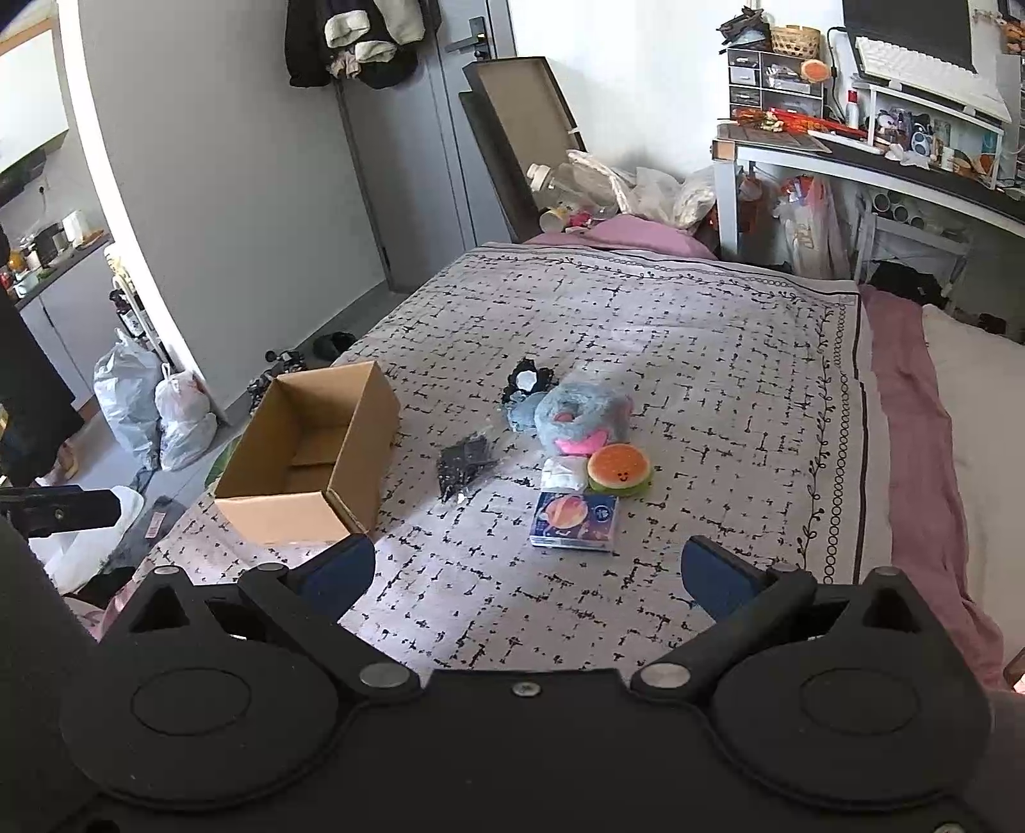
Measuring x from the photo's centre, increasing to the right, is the grey patterned cover at (745, 374)'s horizontal error positive or negative?
positive
Would a computed width ratio of the brown cardboard box at (307, 466) over the burger plush above one be a mistake?
no
If the arm's fingers were set just wide enough for the brown cardboard box at (307, 466), would they be too narrow for the burger plush?
no
